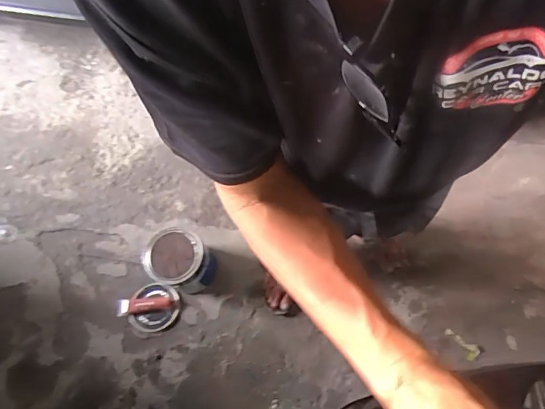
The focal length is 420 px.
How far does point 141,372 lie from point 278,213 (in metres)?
1.028

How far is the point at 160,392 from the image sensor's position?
47.80 inches

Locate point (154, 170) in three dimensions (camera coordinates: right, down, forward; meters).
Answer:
(-0.389, -0.112, 1.440)

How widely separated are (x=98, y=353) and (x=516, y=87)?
1.333 meters

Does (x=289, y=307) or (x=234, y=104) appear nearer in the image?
(x=234, y=104)

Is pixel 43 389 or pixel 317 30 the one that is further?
pixel 43 389

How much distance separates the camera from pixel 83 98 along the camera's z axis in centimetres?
153.4

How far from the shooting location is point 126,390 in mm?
1207

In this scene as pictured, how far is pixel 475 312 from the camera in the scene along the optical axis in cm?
126.9

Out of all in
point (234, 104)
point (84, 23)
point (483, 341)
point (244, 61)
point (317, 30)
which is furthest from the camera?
point (84, 23)

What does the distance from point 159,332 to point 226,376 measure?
0.238 m

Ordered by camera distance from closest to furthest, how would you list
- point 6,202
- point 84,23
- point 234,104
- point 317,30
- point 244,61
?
point 317,30, point 244,61, point 234,104, point 6,202, point 84,23

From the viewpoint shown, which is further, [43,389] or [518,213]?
[518,213]

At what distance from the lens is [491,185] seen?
157.4 centimetres

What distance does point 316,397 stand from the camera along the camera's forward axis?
121.1 cm

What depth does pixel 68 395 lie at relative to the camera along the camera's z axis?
1.216m

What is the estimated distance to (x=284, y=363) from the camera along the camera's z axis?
1250 mm

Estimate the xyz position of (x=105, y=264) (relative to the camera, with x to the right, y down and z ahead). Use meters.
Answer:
(-0.503, 0.182, 1.316)

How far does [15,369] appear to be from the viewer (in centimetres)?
120.2

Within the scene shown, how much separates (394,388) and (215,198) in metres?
1.149

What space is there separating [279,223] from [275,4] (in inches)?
7.96

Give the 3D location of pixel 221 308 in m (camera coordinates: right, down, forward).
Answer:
(-0.153, 0.315, 1.298)

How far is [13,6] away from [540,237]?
2044mm
